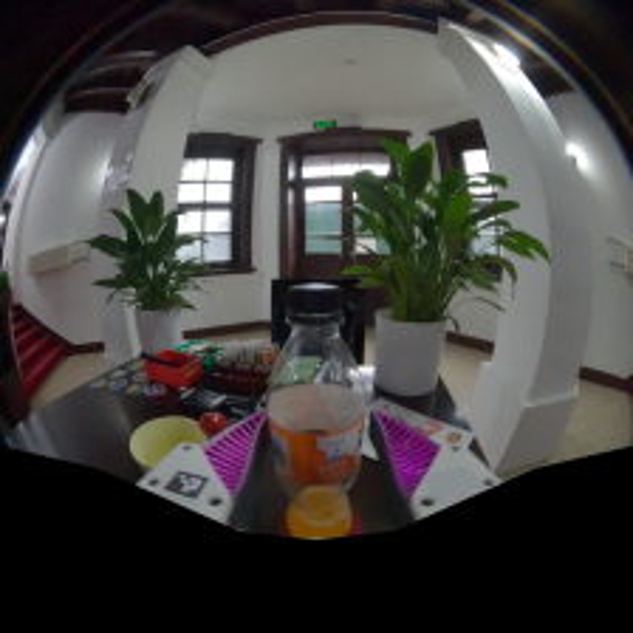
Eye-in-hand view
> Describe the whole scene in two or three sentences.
A gripper reaches over a dark table in a white-walled room, with a clear plastic bottle with a black cap between its fingers. Two leafy green plants in white pots stand beyond it, and a yellowish cup and a red container are among the items on the left. Dark-framed windows and a door are in the background, with red-carpeted stairs at the far left.
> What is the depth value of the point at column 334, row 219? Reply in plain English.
The picture puts the point at column 334, row 219 at a depth of 13.7 ft.
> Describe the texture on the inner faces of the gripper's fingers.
Purple ridges or slats
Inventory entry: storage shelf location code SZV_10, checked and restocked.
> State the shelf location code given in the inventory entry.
The shelf location code is SZV_10.
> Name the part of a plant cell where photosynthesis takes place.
Photosynthesis takes place in the chloroplasts.
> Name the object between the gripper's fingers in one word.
Bottle
